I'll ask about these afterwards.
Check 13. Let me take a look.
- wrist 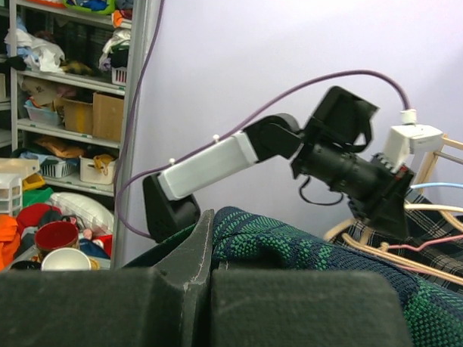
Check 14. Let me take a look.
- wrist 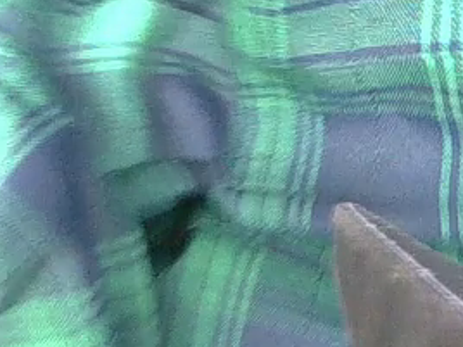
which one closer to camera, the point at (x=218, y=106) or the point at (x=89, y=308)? the point at (x=89, y=308)
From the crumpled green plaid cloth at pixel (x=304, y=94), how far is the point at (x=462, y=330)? 0.156m
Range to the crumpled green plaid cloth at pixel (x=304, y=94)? 0.236m
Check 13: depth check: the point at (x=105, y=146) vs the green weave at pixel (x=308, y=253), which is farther the point at (x=105, y=146)
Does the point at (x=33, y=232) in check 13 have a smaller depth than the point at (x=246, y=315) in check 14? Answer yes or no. no
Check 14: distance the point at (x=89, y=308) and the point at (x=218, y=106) 0.088m
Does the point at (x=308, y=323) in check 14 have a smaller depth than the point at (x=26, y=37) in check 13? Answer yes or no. yes
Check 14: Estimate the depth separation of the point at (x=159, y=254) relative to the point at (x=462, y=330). 0.176m
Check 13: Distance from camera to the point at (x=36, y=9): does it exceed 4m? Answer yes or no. no
